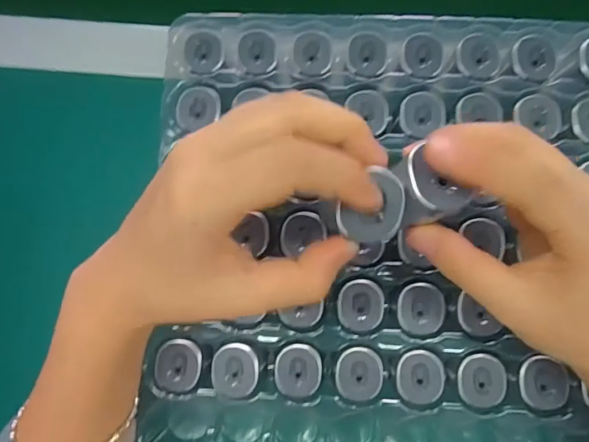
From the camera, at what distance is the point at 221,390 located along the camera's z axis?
24.7 centimetres

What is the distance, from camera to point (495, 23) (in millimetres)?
271

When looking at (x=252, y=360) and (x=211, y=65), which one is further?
(x=211, y=65)

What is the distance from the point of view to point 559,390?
245mm

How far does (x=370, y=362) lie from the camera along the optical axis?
0.25 meters

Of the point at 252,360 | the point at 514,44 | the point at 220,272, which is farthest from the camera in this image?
the point at 514,44

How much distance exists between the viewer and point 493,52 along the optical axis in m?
0.27

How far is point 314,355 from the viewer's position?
9.93 inches

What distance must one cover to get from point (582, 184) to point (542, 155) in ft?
0.06

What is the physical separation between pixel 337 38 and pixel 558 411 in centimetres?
25.9

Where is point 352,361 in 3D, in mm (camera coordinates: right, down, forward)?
(34, 83, 251)

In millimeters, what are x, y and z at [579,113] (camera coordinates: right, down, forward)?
(177, -67, 264)

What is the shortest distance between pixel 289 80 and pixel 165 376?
198 millimetres

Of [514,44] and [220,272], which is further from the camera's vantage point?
[514,44]

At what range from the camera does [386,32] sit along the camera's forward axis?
27.3cm

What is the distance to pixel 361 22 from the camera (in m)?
0.28

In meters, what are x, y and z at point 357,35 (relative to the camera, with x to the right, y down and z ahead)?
(0.041, -0.119, 0.274)

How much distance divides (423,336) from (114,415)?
171 mm

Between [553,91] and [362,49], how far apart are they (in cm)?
12.2

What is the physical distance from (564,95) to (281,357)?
0.24m

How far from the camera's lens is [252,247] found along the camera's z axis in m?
0.26

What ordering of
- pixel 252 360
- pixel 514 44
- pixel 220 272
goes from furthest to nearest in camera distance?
pixel 514 44, pixel 252 360, pixel 220 272

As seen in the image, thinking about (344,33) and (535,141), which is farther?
(344,33)
